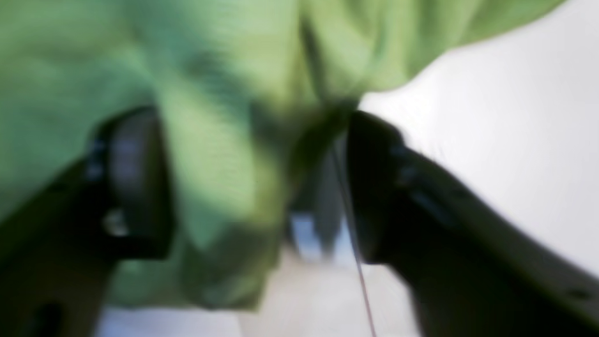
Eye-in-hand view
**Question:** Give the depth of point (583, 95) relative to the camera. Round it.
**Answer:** Point (583, 95) sits about 13 centimetres away.

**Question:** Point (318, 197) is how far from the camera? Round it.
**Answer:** The camera is 14 centimetres from point (318, 197).

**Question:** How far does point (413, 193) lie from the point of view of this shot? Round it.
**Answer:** Around 8 centimetres.

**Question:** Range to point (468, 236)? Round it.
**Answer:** Point (468, 236) sits about 7 centimetres away.

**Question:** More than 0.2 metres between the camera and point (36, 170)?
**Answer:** No.

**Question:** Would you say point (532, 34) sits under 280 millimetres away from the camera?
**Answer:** Yes.

